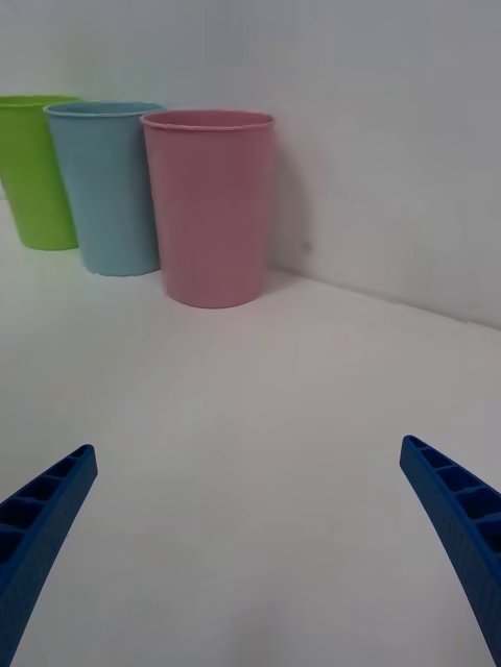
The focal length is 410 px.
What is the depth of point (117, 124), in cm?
50.1
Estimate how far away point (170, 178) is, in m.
0.461
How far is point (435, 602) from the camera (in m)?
0.253
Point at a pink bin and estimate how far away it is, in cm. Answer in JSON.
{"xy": [211, 191], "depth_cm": 45.8}
